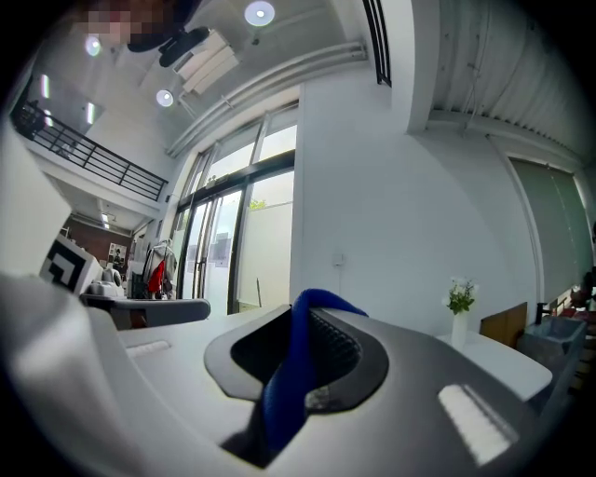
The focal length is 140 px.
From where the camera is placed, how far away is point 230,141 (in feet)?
9.931

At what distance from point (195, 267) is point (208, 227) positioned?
709mm

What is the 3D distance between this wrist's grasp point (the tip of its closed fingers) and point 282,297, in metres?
1.395

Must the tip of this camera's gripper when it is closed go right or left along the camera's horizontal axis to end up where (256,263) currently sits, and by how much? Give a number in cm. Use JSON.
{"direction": "left", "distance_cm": 51.6}

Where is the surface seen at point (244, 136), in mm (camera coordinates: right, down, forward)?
(-1326, -2375, 2782)

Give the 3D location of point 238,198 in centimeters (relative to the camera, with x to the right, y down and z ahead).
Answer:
(-94.7, -59.1, 201.7)

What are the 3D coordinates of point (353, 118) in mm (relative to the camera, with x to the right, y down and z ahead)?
(551, -1253, 1184)

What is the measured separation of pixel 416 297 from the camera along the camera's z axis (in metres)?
0.694

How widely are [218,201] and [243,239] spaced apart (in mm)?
1061

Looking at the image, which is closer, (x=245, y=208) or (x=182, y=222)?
(x=245, y=208)

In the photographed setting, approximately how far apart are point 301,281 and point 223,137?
4251 millimetres

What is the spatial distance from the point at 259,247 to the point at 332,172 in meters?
1.142

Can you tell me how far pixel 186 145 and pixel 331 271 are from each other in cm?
557.0

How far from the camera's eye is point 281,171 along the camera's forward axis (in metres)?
1.802

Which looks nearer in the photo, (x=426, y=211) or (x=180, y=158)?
(x=426, y=211)

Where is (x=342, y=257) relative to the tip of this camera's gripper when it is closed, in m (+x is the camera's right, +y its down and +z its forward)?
(0.290, 0.084, 0.840)

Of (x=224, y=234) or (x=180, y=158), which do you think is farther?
(x=180, y=158)

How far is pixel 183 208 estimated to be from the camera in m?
2.851

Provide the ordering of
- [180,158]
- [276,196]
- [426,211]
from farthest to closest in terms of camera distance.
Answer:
[180,158] > [276,196] > [426,211]

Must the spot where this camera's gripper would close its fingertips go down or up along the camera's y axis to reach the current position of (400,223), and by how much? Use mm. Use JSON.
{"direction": "up", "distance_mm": 150}

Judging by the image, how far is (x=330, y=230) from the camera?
102.5 centimetres

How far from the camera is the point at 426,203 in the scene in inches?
30.76

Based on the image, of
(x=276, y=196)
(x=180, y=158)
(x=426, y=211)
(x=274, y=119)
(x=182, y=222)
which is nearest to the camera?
(x=426, y=211)

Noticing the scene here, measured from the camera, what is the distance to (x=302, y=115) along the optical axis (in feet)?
4.933

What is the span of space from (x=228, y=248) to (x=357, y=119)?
219.1cm

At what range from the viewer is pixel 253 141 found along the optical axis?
8.287 ft

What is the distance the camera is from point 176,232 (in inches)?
109.47
